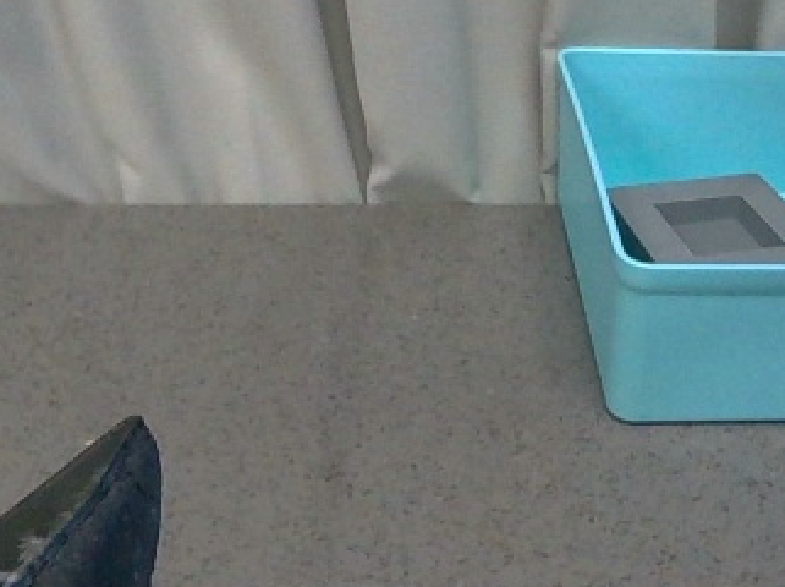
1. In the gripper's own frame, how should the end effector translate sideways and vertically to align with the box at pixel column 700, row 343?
Right: 9.9 cm, then down: 18.9 cm
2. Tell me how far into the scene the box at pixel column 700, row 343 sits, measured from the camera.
44.7 cm
